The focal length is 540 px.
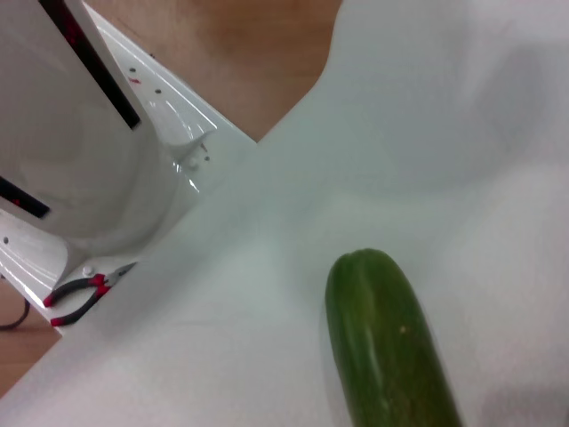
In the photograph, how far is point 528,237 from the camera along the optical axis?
0.28 m

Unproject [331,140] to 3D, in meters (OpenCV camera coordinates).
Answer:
(0.022, -0.040, 0.287)

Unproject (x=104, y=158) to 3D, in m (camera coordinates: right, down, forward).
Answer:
(-0.222, -0.068, 0.645)

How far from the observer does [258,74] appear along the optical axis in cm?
112.0

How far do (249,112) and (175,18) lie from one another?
0.27 metres

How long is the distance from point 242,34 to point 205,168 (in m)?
0.46

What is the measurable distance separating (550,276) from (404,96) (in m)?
0.12

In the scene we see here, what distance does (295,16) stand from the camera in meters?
1.15

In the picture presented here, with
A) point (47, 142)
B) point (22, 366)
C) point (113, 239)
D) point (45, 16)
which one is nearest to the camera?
point (45, 16)

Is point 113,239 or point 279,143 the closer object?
point 279,143

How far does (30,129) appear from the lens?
54.6 centimetres

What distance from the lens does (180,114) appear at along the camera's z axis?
0.81m

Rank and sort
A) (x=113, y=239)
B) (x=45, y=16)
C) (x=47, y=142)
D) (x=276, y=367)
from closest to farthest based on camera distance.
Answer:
(x=276, y=367), (x=45, y=16), (x=47, y=142), (x=113, y=239)

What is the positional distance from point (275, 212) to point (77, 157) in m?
0.42

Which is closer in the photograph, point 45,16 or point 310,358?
point 310,358

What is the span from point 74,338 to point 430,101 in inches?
8.61

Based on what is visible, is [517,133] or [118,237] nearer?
[517,133]

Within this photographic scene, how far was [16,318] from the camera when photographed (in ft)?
3.31

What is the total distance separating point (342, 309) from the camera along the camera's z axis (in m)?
0.23

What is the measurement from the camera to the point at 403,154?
0.939ft

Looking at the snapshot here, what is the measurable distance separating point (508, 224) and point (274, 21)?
97.6 cm

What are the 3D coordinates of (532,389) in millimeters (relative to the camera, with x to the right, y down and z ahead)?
(114, 82, 257)

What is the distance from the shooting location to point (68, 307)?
74.7 centimetres
